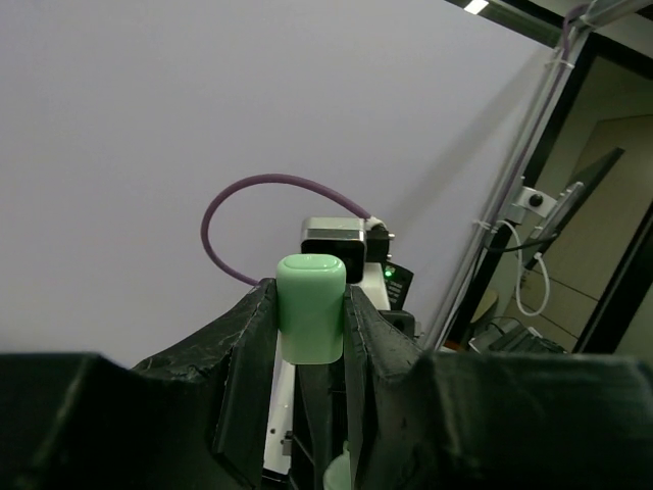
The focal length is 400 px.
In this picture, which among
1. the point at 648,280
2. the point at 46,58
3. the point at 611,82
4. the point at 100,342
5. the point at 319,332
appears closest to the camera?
the point at 319,332

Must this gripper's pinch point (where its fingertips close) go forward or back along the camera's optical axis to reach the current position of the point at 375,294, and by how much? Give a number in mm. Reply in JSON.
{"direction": "forward", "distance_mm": 124}

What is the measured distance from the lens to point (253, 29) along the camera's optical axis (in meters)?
0.647

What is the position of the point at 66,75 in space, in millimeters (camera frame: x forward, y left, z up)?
(661, 433, 289)

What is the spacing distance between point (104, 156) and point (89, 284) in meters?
0.238

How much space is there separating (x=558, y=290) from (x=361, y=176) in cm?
325.9

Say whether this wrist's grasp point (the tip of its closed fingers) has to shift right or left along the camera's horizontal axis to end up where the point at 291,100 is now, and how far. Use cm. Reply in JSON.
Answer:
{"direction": "left", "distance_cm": 5.3}

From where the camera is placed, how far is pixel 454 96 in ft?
2.238

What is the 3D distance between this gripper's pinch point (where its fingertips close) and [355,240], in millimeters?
103

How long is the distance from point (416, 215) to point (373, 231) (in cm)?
48.0

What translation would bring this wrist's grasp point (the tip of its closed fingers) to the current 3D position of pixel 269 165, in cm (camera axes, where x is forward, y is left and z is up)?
(55.0, 9.3, 16.1)

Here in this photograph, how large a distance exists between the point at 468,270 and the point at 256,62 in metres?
0.521

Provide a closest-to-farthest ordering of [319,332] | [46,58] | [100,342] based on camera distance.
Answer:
[319,332]
[46,58]
[100,342]

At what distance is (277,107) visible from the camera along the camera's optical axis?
67.7 cm

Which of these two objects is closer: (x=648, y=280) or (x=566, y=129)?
(x=648, y=280)

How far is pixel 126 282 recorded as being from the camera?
29.19 inches

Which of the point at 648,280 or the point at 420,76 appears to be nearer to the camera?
the point at 420,76

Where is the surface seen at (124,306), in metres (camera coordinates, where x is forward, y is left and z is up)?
(0.751, 0.380, -0.110)

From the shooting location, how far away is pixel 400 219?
72.7 cm

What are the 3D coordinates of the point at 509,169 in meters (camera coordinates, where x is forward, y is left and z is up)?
(0.700, -0.322, 0.138)

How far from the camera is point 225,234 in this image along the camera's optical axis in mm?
725

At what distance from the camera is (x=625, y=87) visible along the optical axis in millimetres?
3188

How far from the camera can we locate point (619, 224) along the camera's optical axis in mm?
2978

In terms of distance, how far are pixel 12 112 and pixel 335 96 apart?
1.796ft

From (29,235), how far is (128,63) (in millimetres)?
356

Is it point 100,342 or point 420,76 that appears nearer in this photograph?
point 420,76

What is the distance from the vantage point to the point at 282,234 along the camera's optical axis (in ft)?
2.387
